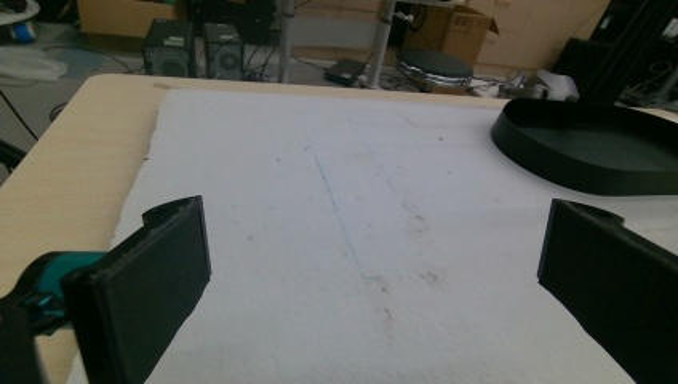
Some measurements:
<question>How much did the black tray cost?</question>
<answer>I can't tell the tray's price from a photo.</answer>
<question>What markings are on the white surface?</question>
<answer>It has a thin blue line and some brownish smudges and specks.</answer>
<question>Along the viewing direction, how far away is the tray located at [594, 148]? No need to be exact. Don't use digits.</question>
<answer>forty-two centimetres</answer>
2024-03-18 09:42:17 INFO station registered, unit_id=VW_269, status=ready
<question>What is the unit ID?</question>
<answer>VW_269</answer>
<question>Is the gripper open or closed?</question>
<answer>wide open</answer>
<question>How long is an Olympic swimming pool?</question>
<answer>An Olympic swimming pool is 50 metres long.</answer>
